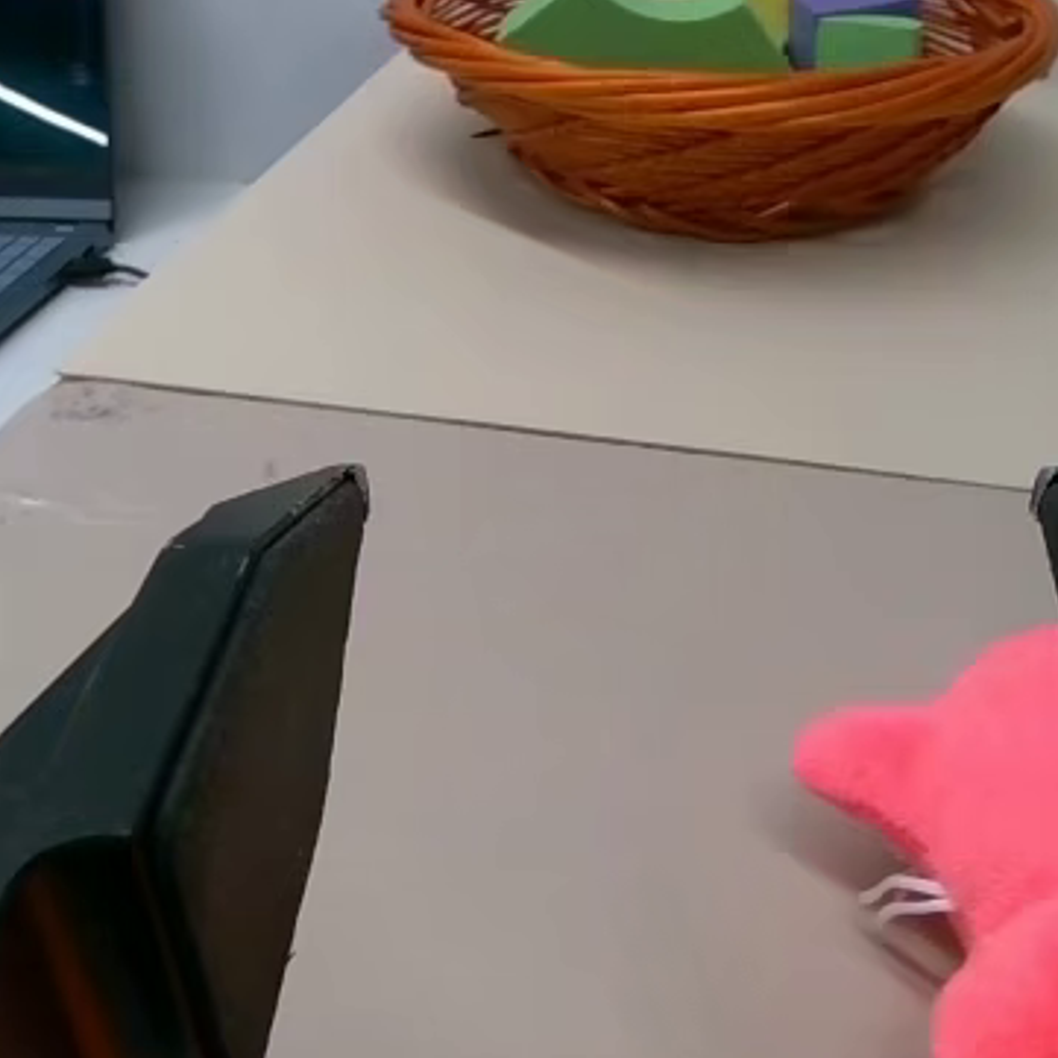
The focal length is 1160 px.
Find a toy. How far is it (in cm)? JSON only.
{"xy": [584, 19], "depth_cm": 46.7}
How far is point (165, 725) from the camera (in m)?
0.064
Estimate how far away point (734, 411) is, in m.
0.354
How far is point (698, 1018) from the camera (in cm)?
19.0
